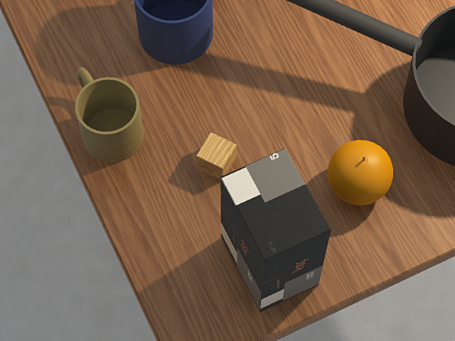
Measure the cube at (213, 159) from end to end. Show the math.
Real size ≈ 4.3 cm
Opposite edges: (208, 172), (224, 139)
Apparent size = √((224 − 208)² + (172 − 139)²) = 37 px
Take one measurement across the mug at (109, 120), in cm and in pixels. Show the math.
Real size ≈ 10.0 cm
Opposite edges: (103, 78), (115, 162)
Apparent size = √((115 − 103)² + (162 − 78)²) = 85 px
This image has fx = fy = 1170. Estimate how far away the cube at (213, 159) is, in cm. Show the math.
Depth = focal length × real size ÷ apparent size = 1170 × 4.3 ÷ 37 = 136.0 cm
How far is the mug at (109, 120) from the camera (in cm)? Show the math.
Depth = focal length × real size ÷ apparent size = 1170 × 10.0 ÷ 85 = 137.6 cm
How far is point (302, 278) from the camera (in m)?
1.23
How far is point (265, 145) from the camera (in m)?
1.35
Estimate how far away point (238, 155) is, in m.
1.34
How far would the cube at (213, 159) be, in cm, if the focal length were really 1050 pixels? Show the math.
Depth = focal length × real size ÷ apparent size = 1050 × 4.3 ÷ 37 = 122.0 cm
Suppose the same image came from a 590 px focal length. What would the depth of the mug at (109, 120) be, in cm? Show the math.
Depth = focal length × real size ÷ apparent size = 590 × 10.0 ÷ 85 = 69.4 cm
